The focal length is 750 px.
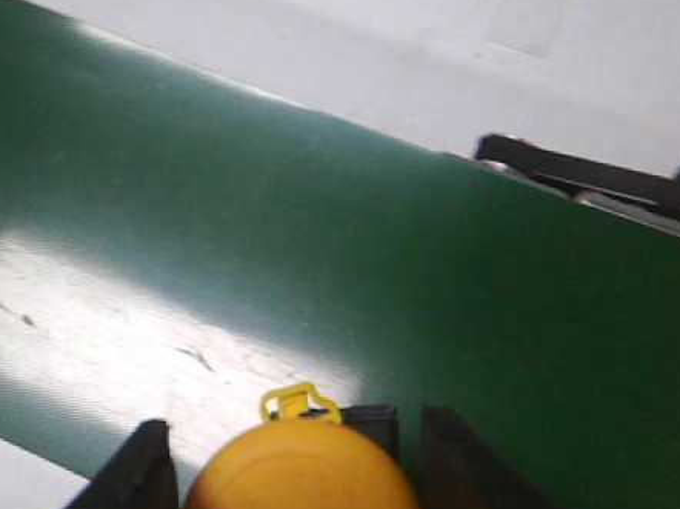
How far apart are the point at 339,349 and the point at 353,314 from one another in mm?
13

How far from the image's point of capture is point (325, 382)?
252 millimetres

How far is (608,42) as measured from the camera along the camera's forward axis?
353mm

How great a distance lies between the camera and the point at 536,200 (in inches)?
10.34

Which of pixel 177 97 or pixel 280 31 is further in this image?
pixel 280 31

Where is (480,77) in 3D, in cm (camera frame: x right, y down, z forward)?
(6.4, -8.1, 35.0)

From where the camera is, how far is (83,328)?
0.26 meters

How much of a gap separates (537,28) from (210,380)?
224 mm

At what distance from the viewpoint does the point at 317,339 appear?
255 millimetres

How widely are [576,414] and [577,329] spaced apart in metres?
0.03

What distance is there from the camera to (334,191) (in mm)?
266

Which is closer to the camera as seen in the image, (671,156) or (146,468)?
(146,468)

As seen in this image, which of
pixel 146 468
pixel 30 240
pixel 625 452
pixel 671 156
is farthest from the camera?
pixel 671 156

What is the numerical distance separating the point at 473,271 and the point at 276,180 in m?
0.08

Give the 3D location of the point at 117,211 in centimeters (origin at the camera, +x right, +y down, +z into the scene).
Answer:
(-8.0, -1.5, 26.7)

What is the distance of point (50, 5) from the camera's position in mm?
361

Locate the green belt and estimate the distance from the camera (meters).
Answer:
[266, 271], 0.260 meters

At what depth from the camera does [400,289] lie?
0.26 metres
